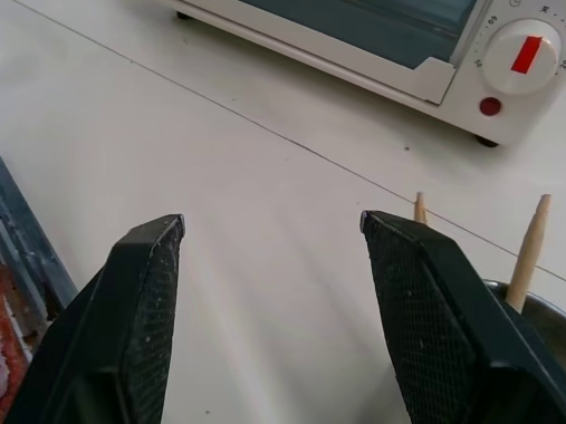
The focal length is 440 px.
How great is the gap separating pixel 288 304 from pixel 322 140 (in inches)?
5.40

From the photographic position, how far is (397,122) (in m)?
0.341

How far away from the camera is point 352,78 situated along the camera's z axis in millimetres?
318

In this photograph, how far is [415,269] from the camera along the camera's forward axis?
76mm

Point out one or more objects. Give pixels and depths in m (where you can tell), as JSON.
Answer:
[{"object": "cup", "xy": [560, 354]}, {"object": "skewers", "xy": [529, 249], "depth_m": 0.148}]

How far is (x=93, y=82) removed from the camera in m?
0.336

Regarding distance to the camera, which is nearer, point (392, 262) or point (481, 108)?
point (392, 262)

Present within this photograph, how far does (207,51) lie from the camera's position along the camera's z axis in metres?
0.381

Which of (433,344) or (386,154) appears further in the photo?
(386,154)

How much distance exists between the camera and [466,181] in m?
0.307

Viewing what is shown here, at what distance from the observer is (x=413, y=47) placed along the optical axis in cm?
29.3

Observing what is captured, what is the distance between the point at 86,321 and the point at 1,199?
22.0 cm

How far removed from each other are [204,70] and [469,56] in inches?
7.96

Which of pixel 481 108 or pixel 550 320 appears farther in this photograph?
pixel 481 108

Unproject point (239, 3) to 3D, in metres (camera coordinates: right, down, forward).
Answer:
(-0.033, -0.161, 0.332)

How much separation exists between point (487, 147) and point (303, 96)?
5.61 inches

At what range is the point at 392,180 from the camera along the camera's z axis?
0.986ft

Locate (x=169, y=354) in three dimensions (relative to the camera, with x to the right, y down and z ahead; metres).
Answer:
(-0.022, 0.027, 0.085)
